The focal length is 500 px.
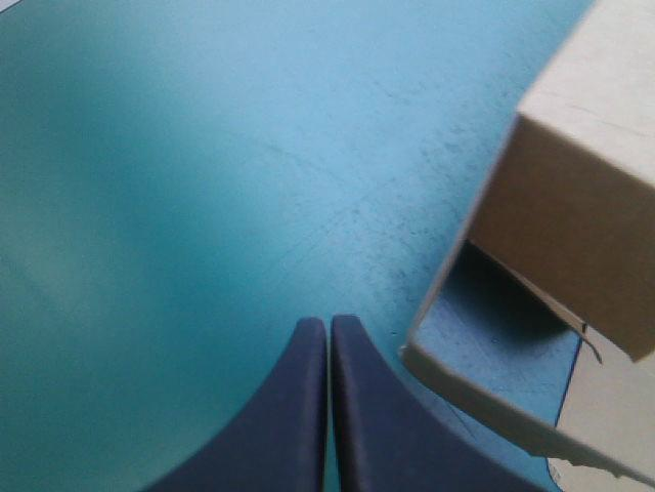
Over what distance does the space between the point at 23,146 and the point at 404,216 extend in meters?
0.32

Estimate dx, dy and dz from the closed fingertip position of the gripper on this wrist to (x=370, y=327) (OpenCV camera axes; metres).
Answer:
(0.033, 0.046, 0.247)

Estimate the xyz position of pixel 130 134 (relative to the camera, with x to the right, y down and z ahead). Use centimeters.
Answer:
(-15.9, -7.1, 42.0)

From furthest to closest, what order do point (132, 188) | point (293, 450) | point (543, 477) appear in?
point (132, 188) → point (543, 477) → point (293, 450)

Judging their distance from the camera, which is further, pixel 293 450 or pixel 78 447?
pixel 78 447

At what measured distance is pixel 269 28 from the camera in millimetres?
432

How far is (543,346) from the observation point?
1.163ft

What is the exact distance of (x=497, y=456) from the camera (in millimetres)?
341

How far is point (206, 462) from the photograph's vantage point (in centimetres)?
6.4

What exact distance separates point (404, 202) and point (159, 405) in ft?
0.76

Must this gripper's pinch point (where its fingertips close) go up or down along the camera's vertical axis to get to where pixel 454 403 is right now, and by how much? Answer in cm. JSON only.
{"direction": "down", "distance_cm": 9.3}

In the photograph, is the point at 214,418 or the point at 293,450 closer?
the point at 293,450

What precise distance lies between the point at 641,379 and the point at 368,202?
0.725ft

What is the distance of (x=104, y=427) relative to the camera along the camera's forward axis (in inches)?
14.32

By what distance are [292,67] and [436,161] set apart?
0.14 m

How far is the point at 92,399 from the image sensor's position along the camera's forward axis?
36.9cm

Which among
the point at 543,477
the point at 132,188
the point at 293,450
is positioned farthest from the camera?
the point at 132,188

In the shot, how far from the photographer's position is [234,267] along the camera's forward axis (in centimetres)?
38.6

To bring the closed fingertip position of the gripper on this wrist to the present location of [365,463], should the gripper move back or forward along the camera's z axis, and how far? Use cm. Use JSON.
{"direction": "back", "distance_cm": 5.7}

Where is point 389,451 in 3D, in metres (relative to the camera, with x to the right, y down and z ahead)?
(0.009, 0.030, 0.066)

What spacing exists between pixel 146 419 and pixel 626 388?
0.33 m

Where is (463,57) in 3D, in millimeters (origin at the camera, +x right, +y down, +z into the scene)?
(113, -132, 412)

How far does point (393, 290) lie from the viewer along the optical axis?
1.220 ft

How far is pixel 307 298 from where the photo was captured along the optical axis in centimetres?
37.5

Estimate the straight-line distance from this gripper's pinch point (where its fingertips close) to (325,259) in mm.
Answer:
261

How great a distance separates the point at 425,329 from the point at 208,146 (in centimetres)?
22.2
